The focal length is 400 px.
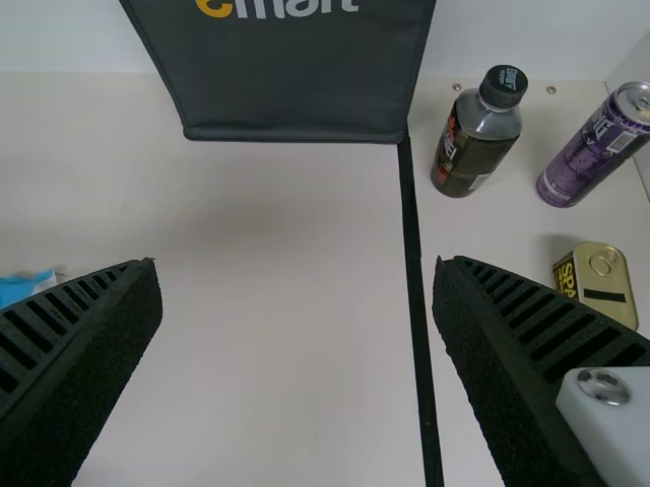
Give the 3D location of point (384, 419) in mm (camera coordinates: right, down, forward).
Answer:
(59, 178, 401)

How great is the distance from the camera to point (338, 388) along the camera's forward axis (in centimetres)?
41.2

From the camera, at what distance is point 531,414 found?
0.063 m

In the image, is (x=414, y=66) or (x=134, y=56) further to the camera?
(x=134, y=56)

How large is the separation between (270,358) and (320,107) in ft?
0.996

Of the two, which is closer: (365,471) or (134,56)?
(365,471)

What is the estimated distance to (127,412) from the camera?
15.69 inches

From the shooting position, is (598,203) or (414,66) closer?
(414,66)

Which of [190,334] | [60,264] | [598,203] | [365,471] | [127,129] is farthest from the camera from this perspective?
[127,129]

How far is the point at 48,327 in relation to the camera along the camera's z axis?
0.079 meters

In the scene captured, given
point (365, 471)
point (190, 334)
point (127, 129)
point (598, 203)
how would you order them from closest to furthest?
point (365, 471)
point (190, 334)
point (598, 203)
point (127, 129)

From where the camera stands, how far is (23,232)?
47.9cm

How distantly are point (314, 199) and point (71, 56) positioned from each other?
16.30 inches

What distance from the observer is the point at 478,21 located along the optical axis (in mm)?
518

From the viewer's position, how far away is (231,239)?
1.576 ft

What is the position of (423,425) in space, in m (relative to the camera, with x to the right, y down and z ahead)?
(0.098, 0.184, 0.399)

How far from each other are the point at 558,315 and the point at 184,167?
0.512 meters

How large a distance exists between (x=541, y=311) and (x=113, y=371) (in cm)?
9.2

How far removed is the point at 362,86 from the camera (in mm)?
464

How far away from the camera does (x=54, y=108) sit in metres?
0.562

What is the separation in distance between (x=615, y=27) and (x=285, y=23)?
45.0cm

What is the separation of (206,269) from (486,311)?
1.368 ft

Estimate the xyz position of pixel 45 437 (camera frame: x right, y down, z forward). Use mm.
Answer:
(-46, 32, 65)
